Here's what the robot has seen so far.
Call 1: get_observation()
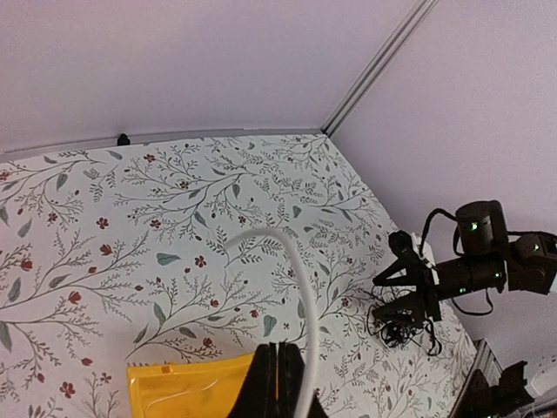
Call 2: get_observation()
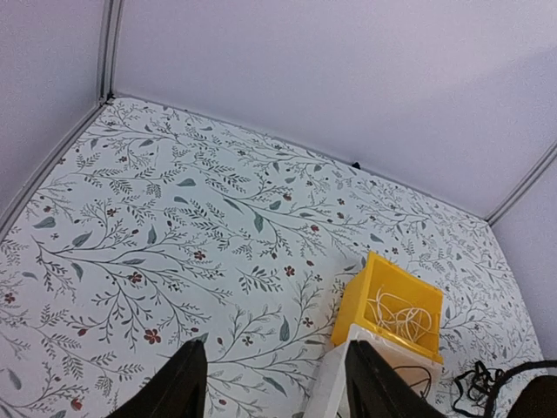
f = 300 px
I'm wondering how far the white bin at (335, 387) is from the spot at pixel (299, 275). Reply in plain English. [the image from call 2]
I'd say 18.8 centimeters.
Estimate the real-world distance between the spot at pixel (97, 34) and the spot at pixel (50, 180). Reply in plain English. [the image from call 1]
About 21.0 centimeters.
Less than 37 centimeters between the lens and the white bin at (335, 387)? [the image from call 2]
Yes
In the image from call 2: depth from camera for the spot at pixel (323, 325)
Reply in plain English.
37.1 centimeters or so.
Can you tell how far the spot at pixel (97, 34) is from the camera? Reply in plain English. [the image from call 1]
Around 29.4 centimeters.
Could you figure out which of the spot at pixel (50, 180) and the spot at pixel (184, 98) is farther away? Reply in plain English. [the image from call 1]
The spot at pixel (184, 98) is the more distant one.
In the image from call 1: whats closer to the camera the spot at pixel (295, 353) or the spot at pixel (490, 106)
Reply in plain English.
the spot at pixel (295, 353)
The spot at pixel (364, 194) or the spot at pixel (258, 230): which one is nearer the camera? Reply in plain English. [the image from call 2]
Should be the spot at pixel (258, 230).
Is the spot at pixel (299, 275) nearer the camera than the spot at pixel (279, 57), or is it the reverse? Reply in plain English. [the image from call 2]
That's the spot at pixel (299, 275).
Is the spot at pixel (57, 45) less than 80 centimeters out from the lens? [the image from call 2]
Yes
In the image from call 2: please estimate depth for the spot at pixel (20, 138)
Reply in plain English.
33.1 centimeters or so.
